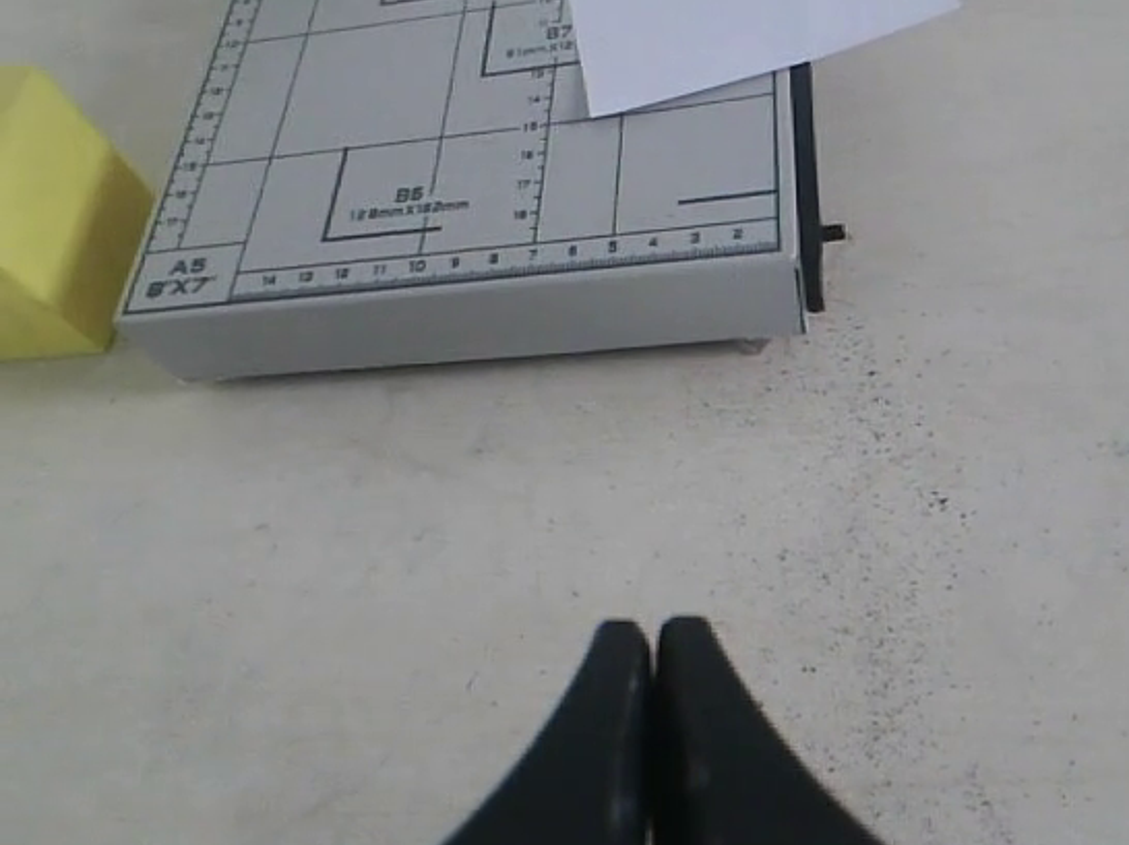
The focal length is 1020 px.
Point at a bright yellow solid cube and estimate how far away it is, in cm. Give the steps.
Position in the image: (75, 209)
Opposite edges: (75, 106), (75, 352)
Size in the image = 352 - 106 = 246 px
True size ≈ 7.3 cm
Distance = focal length · true size / size in the image = 1020 · 7.3 / 246 = 30.3 cm
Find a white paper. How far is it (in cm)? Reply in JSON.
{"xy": [664, 34], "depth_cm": 28.0}
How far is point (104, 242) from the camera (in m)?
0.31
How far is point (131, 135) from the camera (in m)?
0.37
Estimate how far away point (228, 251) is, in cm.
27.1
